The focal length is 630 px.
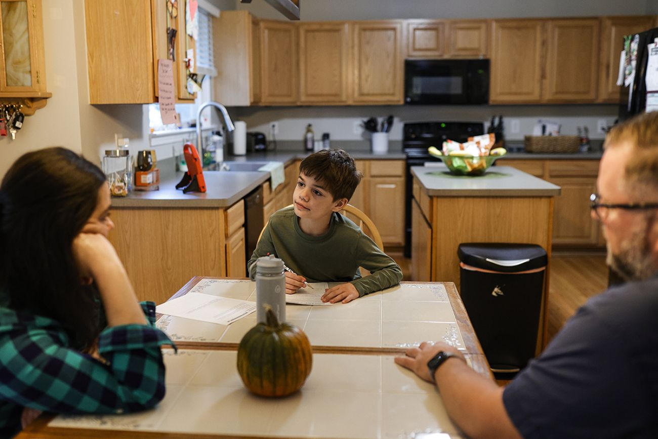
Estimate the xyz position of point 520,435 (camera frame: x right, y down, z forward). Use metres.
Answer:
(0.26, 0.30, 0.87)

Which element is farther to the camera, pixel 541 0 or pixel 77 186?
pixel 541 0

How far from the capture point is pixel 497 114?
598 cm

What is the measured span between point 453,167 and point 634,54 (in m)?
1.85

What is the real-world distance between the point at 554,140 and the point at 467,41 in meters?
1.15

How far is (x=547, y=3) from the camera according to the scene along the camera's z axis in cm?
577

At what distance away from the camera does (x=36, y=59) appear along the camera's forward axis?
250 cm

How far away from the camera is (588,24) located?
5422mm

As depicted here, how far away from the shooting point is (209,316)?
1517 mm

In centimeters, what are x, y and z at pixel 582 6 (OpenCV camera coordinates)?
(231, -194, 576)

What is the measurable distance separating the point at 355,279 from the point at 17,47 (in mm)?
1687

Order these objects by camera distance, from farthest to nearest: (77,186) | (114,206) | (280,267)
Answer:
(114,206), (280,267), (77,186)

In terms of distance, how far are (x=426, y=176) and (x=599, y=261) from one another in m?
2.49

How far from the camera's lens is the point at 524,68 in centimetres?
552

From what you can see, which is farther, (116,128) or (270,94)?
(270,94)

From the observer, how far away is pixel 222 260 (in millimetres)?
2852

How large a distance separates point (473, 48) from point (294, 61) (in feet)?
5.16

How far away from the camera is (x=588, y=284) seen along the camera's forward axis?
460 cm

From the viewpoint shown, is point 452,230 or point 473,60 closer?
point 452,230

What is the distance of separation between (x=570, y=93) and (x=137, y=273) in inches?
166

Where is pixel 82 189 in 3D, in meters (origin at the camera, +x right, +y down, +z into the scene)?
(-0.40, -0.05, 1.02)

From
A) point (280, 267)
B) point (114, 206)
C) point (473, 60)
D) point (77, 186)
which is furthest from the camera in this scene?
point (473, 60)

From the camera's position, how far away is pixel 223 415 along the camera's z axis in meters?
1.01
